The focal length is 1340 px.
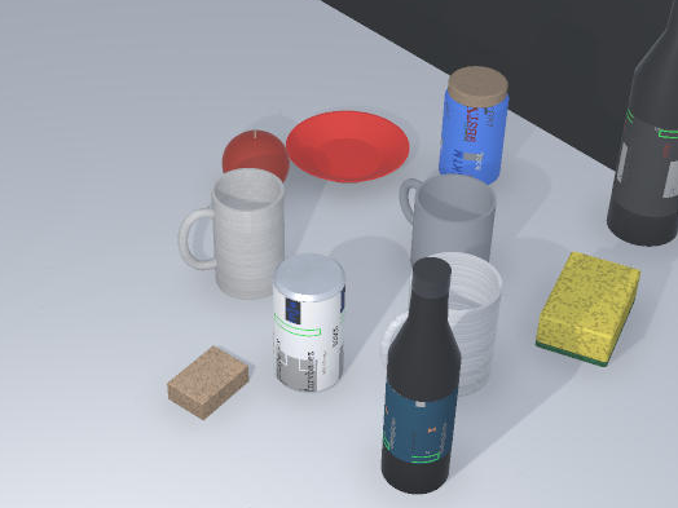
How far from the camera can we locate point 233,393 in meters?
1.25

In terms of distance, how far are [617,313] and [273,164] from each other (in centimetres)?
40.0

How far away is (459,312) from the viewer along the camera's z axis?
1.18 m

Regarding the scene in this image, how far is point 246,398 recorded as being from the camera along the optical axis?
1.25 m

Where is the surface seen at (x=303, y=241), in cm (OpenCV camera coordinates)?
(-3.8, -1.4, 142.5)

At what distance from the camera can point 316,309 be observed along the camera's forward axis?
1.18 meters

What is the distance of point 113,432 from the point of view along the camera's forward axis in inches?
47.60

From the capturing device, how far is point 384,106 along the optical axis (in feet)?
5.33

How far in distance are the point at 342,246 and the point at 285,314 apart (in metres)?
0.24

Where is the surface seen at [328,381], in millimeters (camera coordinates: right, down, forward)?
(-10, 119, 1247)

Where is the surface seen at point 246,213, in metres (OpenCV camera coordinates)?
(-0.089, -0.038, 1.280)

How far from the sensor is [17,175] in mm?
1505

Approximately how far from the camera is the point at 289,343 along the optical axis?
3.982ft

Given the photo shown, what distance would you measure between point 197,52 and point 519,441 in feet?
2.44

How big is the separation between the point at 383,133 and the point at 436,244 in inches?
10.02

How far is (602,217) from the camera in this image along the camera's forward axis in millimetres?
1466
